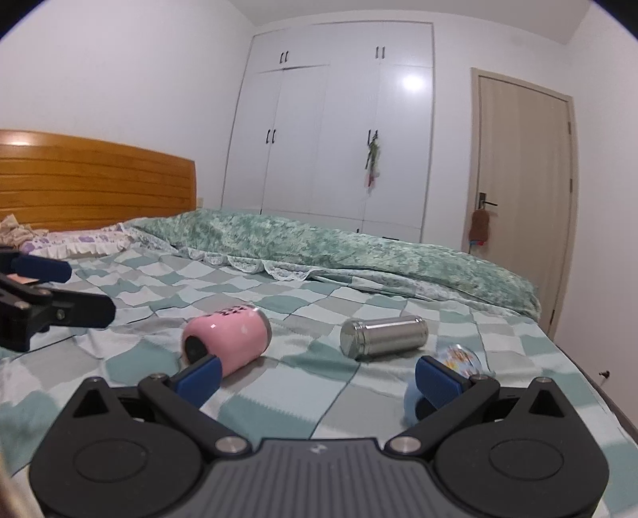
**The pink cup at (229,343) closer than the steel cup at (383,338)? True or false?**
true

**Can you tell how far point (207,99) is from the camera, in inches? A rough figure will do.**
77 inches.

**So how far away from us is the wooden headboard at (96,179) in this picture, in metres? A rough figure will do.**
I'd estimate 1.20 metres.

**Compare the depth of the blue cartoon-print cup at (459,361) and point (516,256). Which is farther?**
That would be point (516,256).

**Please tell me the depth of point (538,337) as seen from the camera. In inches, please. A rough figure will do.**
Roughly 21 inches.

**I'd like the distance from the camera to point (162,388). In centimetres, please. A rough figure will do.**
Somewhere near 8 centimetres.

